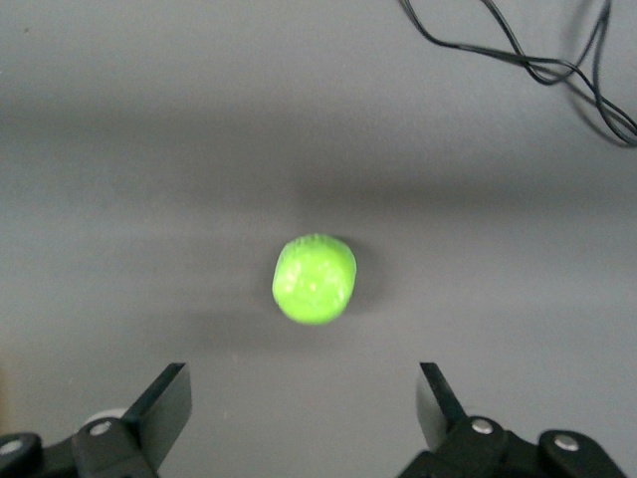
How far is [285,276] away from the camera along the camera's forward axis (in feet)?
0.993

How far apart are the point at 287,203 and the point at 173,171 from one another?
10.9 cm

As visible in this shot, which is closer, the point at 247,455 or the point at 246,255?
the point at 246,255

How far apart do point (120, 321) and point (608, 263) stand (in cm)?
46.9

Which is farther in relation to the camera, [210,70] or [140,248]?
[140,248]

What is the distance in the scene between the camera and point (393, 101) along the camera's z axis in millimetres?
342

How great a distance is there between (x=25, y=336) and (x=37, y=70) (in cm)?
25.6

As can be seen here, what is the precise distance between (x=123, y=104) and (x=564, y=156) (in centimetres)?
40.2

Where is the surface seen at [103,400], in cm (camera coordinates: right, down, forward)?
(-22.2, 16.3, 38.9)

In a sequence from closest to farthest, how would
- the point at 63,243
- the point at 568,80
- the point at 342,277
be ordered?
the point at 342,277 < the point at 568,80 < the point at 63,243

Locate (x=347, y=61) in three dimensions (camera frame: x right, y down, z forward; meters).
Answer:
(0.024, -0.158, 0.338)

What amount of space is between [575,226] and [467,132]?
13.3 cm

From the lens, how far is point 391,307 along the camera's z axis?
1.202ft

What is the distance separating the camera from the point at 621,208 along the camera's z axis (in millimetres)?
348

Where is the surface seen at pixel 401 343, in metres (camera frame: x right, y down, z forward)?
(0.078, 0.099, 0.371)

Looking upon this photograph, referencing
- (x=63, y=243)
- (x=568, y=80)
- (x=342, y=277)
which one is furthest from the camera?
(x=63, y=243)

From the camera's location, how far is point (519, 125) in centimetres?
34.1

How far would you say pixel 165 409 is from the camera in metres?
0.127

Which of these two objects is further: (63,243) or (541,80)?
(63,243)

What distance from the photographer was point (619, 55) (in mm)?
331

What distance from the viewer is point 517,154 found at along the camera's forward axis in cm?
34.4

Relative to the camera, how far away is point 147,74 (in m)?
0.345

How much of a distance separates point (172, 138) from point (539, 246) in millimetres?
353
